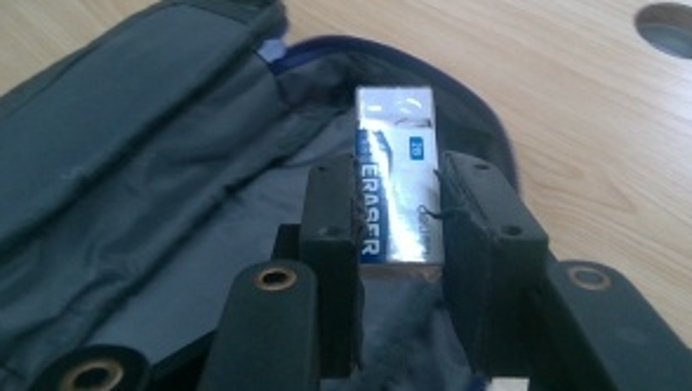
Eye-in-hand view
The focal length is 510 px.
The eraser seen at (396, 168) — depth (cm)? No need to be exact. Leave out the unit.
11
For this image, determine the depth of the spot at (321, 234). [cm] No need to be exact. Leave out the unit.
8
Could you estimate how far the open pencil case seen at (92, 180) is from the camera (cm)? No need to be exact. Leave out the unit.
19
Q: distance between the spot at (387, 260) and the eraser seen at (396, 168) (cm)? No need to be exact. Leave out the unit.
2
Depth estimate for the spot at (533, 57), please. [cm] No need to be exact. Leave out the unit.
27
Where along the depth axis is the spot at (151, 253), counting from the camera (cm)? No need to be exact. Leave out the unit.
20
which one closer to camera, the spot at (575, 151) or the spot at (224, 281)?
spot at (224, 281)
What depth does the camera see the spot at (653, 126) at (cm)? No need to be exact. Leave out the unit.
24
